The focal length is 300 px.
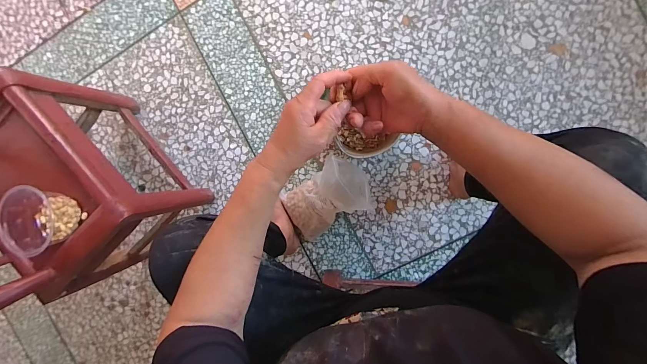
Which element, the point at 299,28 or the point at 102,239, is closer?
the point at 102,239

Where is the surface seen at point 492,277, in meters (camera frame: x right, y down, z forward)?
(0.229, 0.129, 0.401)

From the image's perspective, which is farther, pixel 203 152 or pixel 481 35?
pixel 203 152

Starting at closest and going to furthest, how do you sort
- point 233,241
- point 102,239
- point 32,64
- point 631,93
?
point 233,241
point 102,239
point 631,93
point 32,64

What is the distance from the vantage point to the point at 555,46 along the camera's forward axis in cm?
70.3

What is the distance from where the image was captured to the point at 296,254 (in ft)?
2.705

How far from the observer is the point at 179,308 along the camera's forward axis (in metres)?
0.330

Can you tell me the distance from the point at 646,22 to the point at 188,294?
1.059 m

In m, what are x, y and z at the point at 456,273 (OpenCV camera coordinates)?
(0.198, 0.136, 0.442)

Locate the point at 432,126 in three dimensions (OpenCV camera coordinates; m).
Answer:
(0.117, -0.059, 0.318)

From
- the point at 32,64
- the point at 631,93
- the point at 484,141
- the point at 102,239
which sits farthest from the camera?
the point at 32,64

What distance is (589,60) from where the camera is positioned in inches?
27.33

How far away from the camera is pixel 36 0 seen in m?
0.855

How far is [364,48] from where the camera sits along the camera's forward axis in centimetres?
76.1

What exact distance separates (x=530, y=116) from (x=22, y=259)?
1129 millimetres

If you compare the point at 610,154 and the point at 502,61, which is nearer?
the point at 610,154

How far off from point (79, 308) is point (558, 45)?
150.8cm

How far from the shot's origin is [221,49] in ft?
2.637

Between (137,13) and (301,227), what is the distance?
74.8 centimetres

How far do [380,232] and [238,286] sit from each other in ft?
1.697

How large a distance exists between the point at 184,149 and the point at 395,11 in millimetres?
670

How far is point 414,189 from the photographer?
0.773 meters

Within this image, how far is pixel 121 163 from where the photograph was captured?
86.5 centimetres
